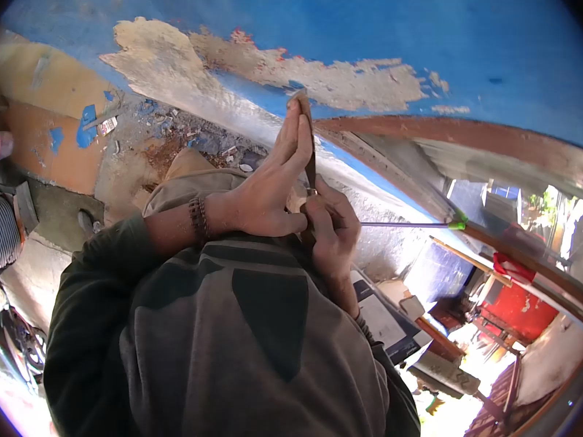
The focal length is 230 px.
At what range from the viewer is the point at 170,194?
376mm

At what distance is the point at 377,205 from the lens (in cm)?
156.0

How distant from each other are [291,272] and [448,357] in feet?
6.131

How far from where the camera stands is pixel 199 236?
0.763 ft

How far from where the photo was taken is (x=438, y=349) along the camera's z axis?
1212 mm

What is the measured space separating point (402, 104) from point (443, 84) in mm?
57

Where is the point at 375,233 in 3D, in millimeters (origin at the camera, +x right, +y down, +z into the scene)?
(650, 120, 1666)

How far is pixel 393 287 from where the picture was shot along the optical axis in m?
1.883

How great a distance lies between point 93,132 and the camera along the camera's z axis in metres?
0.774

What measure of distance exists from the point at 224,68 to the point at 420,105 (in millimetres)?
227

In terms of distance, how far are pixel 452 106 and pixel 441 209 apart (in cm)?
63.2

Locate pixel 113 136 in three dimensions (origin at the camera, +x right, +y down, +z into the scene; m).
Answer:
(-0.914, -0.414, 0.826)

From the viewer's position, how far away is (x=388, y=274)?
6.456 feet

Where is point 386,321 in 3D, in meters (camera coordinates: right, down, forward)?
(0.551, 0.600, 1.130)

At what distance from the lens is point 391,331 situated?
3.449 ft

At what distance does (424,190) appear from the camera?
528 millimetres
